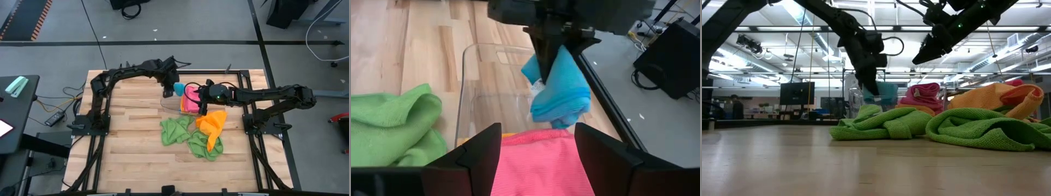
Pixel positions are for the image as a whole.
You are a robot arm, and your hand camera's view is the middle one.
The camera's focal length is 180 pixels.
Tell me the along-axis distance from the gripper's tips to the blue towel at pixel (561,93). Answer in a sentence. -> The blue towel at pixel (561,93) is 80 mm ahead.
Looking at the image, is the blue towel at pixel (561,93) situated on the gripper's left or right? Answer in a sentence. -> It's right for the blue towel at pixel (561,93).
